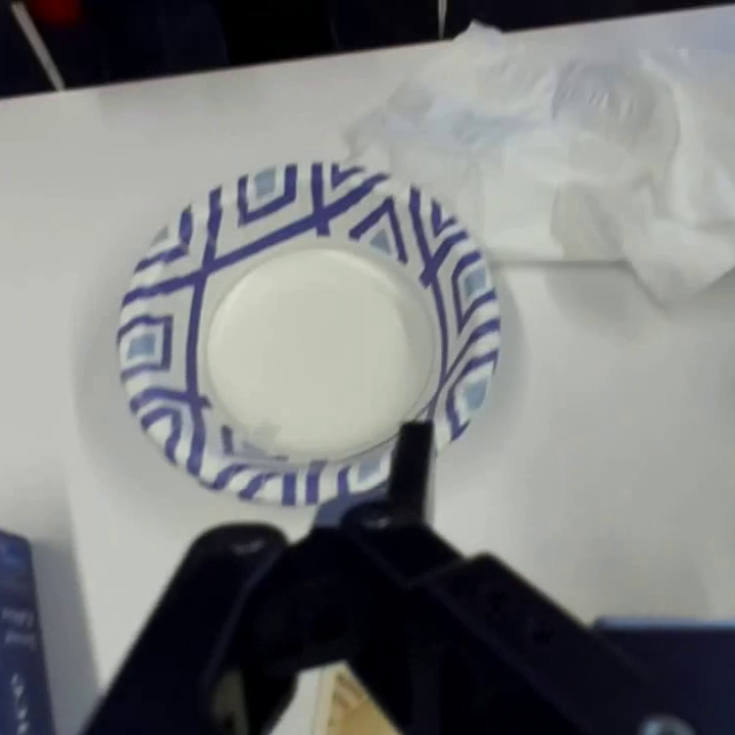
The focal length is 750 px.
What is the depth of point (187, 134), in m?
0.369
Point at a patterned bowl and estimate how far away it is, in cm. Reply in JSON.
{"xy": [316, 348], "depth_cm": 33.1}
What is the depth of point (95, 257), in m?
0.340
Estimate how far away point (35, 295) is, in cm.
33.1
